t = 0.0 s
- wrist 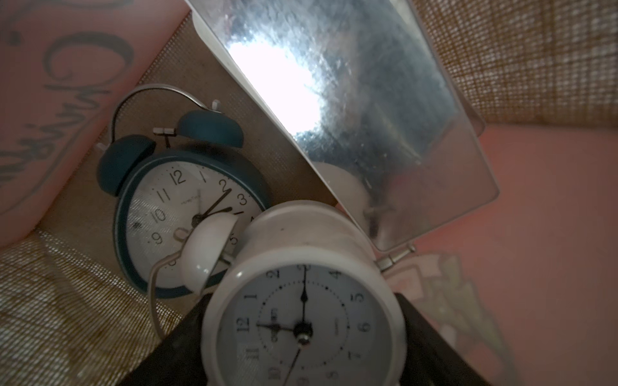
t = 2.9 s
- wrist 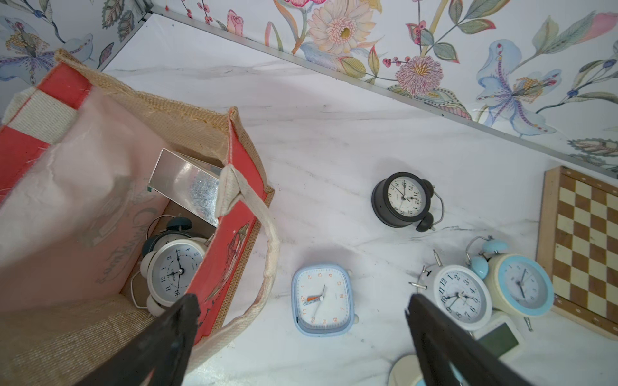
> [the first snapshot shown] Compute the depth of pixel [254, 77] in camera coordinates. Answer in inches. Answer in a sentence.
The image puts pixel [254, 77] at a depth of 3.2 inches.
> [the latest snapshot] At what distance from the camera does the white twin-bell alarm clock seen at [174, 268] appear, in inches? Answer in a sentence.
By my estimate, the white twin-bell alarm clock seen at [174, 268] is 10.6 inches from the camera.
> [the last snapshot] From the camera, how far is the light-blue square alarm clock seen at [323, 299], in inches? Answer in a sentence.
The camera sees the light-blue square alarm clock seen at [323, 299] at a depth of 12.8 inches.
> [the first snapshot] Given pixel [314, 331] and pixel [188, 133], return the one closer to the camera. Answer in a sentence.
In the comparison between pixel [314, 331] and pixel [188, 133], the closer to the camera is pixel [314, 331].
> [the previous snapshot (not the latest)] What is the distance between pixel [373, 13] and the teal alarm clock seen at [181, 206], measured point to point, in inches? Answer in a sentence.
The distance from pixel [373, 13] to the teal alarm clock seen at [181, 206] is 4.9 inches.
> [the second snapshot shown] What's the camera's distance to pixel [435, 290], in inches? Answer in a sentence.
The estimated depth of pixel [435, 290] from the camera is 12.6 inches.
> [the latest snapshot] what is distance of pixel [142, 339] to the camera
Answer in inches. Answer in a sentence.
By my estimate, pixel [142, 339] is 2.7 inches from the camera.
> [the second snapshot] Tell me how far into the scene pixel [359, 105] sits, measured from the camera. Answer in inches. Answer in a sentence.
By my estimate, pixel [359, 105] is 18.4 inches from the camera.
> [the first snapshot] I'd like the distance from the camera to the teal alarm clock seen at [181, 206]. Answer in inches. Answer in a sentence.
The distance between the lens and the teal alarm clock seen at [181, 206] is 4.9 inches.
